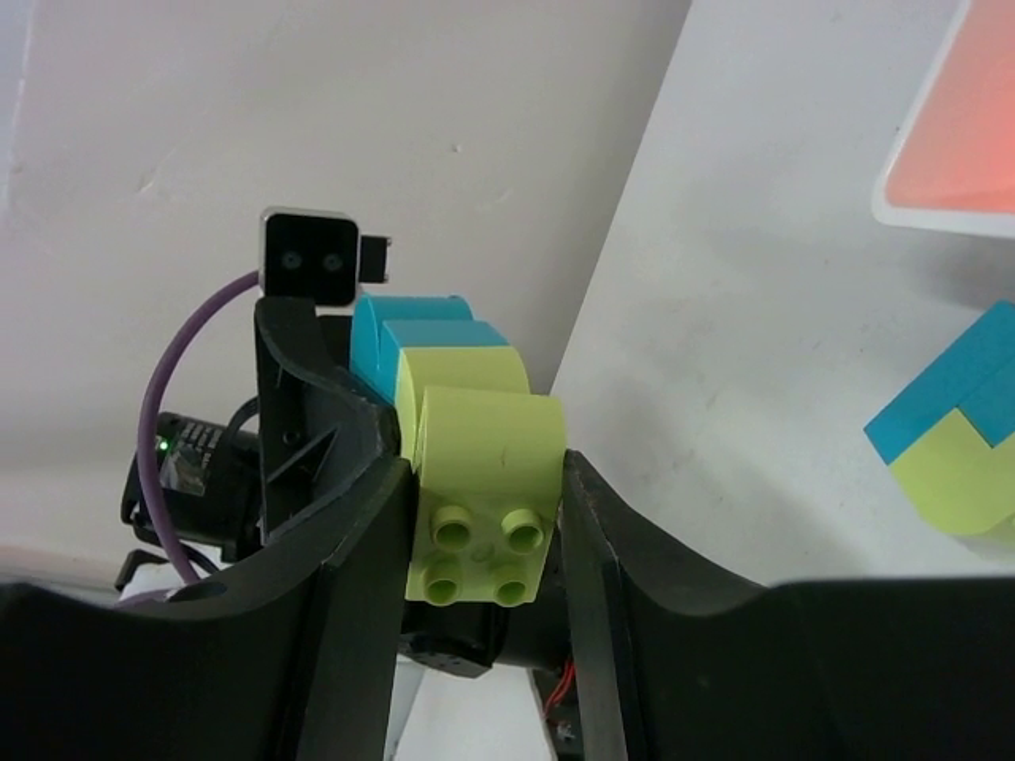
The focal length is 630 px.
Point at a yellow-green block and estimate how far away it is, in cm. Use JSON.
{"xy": [487, 463], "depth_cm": 13.3}
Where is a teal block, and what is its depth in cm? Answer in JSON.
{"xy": [985, 347], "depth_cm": 20.0}
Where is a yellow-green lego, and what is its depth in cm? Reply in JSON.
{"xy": [487, 368], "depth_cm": 16.2}
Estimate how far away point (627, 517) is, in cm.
10.1
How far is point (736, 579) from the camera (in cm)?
7.4
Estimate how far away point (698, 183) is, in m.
0.481
